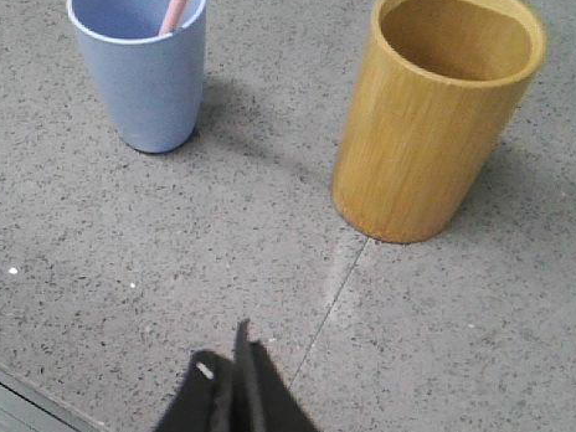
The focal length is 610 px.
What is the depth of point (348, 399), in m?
0.325
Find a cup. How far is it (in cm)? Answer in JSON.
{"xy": [147, 75], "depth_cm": 34.3}
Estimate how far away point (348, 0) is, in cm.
51.0
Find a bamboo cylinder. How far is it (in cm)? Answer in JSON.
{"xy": [453, 52], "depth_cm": 33.9}
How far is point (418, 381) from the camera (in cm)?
32.9
